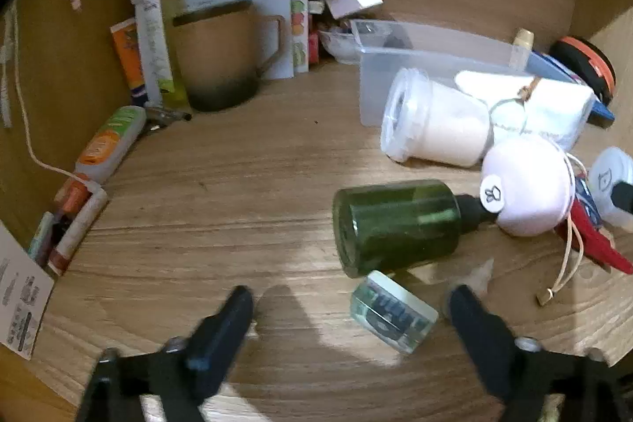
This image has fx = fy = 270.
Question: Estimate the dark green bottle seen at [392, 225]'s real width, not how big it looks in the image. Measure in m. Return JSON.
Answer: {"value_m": 0.038}

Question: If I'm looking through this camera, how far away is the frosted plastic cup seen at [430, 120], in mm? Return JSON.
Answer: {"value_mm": 157}

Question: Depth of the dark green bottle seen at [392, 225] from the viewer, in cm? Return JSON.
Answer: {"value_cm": 11.0}

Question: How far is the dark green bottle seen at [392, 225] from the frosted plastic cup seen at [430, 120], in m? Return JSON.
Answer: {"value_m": 0.086}

